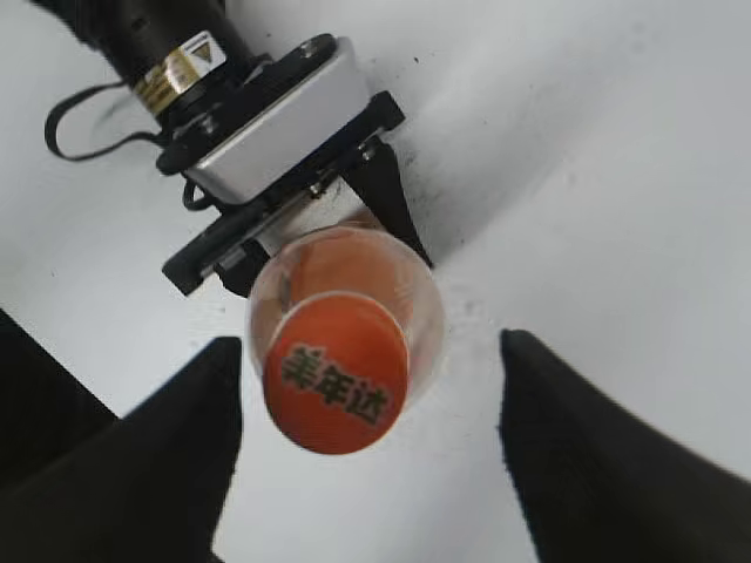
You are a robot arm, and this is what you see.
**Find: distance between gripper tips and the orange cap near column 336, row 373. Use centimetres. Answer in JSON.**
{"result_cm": 1.7}

